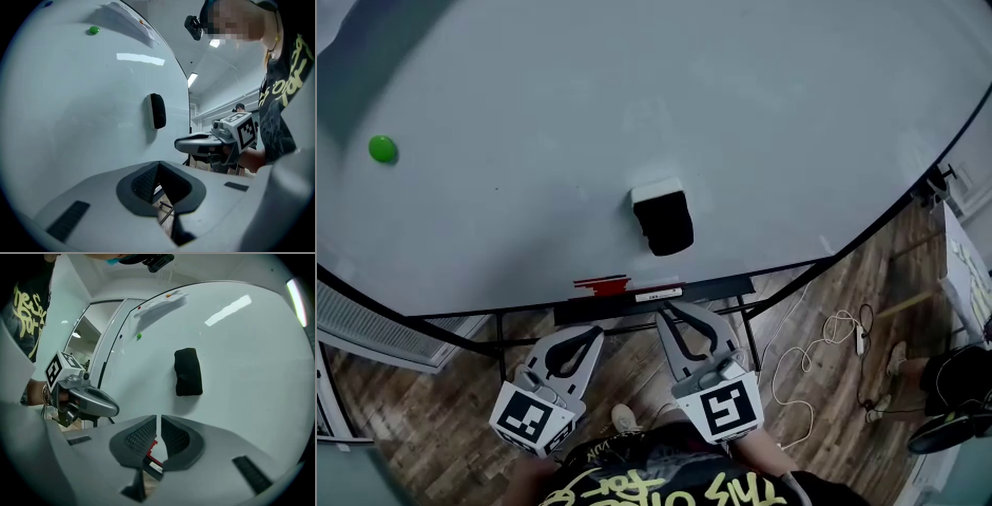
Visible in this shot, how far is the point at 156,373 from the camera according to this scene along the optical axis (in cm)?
21.5

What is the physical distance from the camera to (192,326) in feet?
0.566

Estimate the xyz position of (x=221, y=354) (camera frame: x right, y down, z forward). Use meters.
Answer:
(0.137, -0.053, 0.127)

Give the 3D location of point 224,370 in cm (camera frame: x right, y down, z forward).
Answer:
(13.7, -1.8, 12.0)

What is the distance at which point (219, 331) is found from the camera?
13.1cm

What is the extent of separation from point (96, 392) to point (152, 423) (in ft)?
0.385

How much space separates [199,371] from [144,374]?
0.162 meters

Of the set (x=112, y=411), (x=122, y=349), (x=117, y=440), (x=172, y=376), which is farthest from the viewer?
(x=122, y=349)

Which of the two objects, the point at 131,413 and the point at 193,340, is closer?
the point at 193,340

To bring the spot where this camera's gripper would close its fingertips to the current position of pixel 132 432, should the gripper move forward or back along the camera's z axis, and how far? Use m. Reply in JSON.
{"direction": "back", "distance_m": 0.049}

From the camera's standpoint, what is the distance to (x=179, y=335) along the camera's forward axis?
192 millimetres

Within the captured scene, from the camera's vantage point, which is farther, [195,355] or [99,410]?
[195,355]

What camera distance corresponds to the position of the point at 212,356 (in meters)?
0.137

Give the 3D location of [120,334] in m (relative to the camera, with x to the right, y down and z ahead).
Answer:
(-0.275, -0.329, 0.474)

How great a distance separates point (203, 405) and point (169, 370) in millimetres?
117

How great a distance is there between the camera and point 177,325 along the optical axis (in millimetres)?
201

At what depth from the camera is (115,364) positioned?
15.99 inches

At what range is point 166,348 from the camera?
0.211 meters

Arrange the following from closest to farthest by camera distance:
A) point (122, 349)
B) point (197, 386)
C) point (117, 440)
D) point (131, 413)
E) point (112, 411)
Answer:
point (117, 440) < point (112, 411) < point (197, 386) < point (131, 413) < point (122, 349)

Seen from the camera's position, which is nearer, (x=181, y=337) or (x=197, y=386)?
(x=197, y=386)

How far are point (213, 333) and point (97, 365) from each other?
0.922 m

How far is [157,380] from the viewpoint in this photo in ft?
0.681

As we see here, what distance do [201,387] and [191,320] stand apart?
0.634 ft

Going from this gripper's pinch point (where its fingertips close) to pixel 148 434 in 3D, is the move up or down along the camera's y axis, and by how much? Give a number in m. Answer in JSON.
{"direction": "down", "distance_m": 0.021}

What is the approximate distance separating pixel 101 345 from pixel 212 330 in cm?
92.7

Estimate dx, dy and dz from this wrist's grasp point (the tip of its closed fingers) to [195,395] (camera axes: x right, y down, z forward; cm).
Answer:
(8.8, -1.9, 4.0)

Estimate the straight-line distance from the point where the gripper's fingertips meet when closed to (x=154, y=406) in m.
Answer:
0.093
